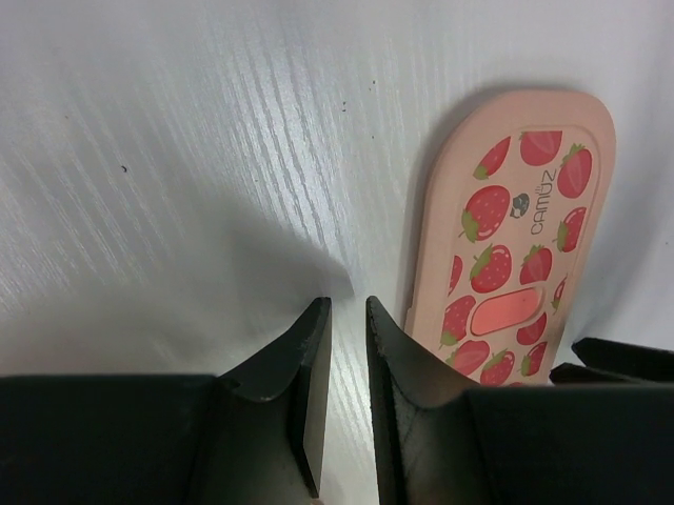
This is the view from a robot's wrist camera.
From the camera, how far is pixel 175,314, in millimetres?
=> 124
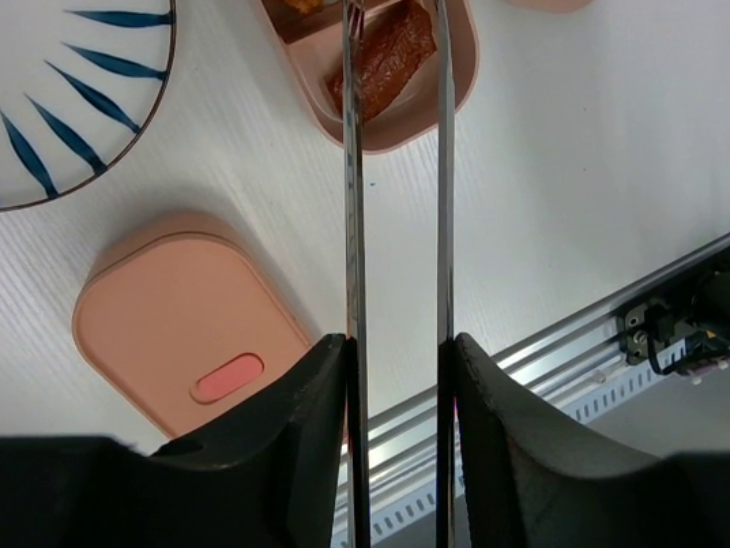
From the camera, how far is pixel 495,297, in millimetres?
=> 423
